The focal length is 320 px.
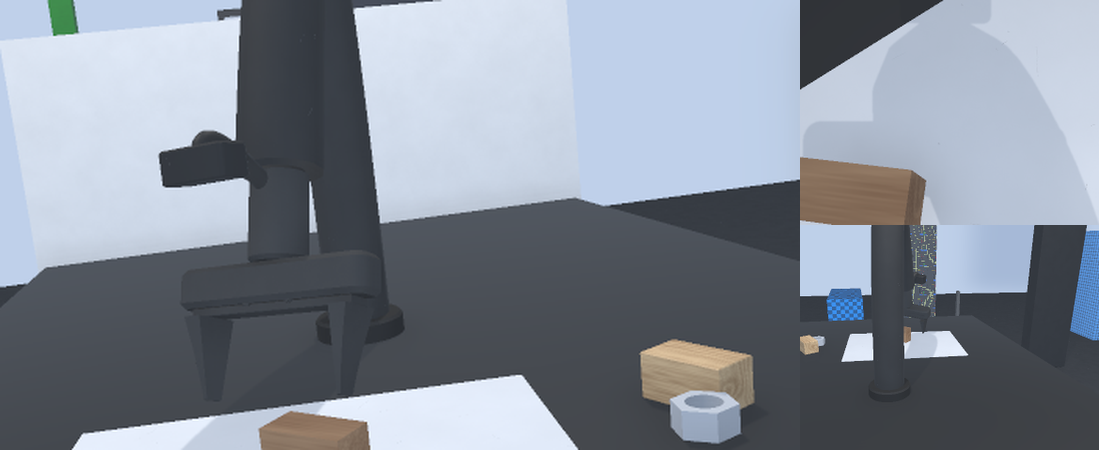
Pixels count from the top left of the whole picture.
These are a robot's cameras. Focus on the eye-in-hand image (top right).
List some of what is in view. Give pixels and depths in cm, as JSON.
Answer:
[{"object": "block", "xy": [854, 195], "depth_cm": 15.1}]

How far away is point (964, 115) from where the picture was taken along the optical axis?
0.675 ft

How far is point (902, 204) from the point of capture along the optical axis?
0.147 meters

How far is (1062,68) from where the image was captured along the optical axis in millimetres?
210

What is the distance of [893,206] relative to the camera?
0.483 ft

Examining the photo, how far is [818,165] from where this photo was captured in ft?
0.516
